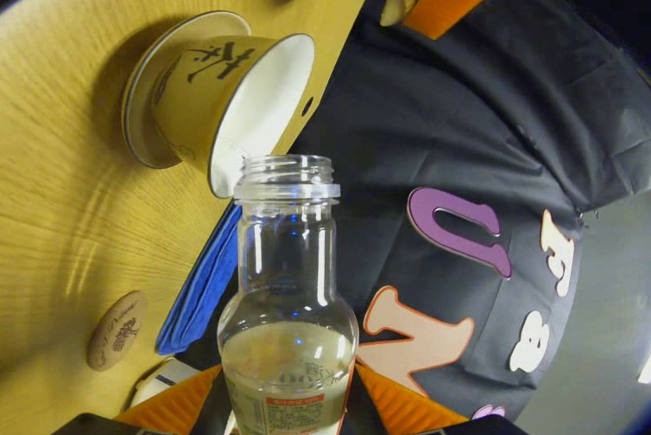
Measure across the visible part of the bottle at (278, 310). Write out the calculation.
Physical span ≈ 5.2 cm
Endpoints: (228, 304), (356, 321)
Span in pixels = √((356 − 228)² + (321 − 304)²) = 129 px
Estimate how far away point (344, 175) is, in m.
0.68
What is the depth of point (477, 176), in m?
0.70
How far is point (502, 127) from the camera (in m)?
0.66
